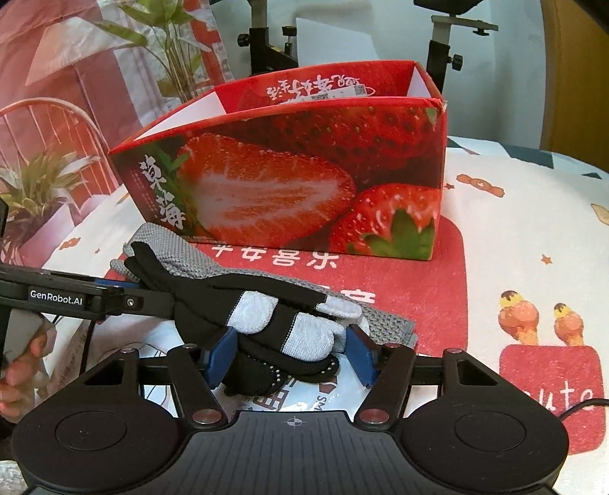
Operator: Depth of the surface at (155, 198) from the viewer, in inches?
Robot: 10.4 inches or so.
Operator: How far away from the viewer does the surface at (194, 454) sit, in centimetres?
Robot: 4.4 centimetres or so.
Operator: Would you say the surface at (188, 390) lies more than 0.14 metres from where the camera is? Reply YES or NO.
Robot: NO.
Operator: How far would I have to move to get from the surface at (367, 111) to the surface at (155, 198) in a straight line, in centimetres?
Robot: I'd say 22.1 centimetres.
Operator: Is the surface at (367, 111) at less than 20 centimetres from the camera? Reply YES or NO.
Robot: YES.
